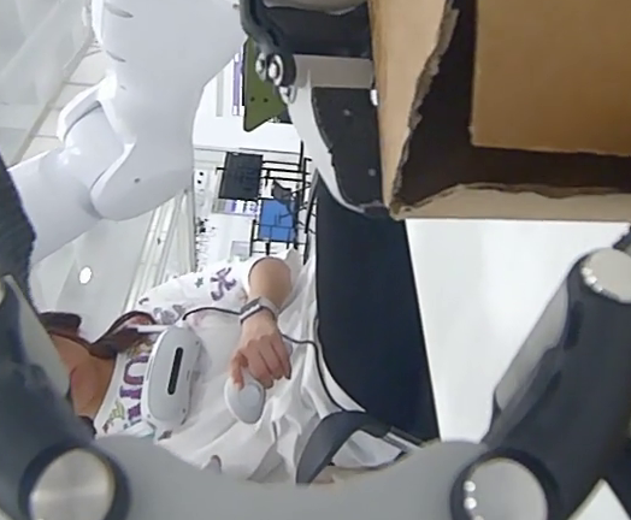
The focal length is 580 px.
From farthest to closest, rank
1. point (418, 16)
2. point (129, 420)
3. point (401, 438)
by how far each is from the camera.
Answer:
point (129, 420) → point (401, 438) → point (418, 16)

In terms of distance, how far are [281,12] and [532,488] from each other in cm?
13.8

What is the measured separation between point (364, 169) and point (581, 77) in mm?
70

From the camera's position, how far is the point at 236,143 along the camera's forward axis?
533.0 cm

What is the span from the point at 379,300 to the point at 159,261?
16.263ft

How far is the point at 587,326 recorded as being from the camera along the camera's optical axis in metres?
0.074

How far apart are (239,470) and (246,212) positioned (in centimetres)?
439.7

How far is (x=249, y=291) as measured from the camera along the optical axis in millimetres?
1006

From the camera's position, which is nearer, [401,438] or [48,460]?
[48,460]

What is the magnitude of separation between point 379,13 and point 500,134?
60mm

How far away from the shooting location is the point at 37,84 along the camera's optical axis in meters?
5.522

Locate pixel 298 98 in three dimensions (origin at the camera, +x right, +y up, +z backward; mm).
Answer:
(-6, 45, -158)

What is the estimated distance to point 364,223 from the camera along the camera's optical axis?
29.34 inches

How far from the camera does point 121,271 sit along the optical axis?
17.646 ft

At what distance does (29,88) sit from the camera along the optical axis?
5.456 metres

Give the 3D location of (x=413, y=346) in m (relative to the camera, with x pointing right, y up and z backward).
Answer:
(0.127, -0.107, -0.810)

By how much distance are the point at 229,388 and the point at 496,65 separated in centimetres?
89.0

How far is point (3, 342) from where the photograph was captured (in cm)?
7.8

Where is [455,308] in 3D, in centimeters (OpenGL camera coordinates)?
(8.2, -2.7, -36.0)

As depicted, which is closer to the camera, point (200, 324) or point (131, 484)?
point (131, 484)

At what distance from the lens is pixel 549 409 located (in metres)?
0.070

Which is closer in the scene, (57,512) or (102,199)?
(57,512)

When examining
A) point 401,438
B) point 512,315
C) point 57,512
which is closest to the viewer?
point 57,512
